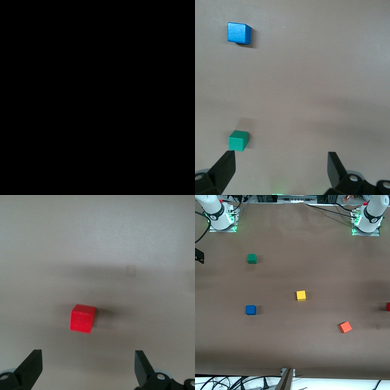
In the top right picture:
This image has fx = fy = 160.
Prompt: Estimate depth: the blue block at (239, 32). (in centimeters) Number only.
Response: 42.0

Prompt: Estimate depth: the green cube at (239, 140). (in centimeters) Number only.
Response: 50.7

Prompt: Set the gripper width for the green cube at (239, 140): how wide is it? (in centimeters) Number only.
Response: 6.6

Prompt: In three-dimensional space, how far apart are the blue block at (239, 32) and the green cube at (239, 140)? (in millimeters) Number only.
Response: 326

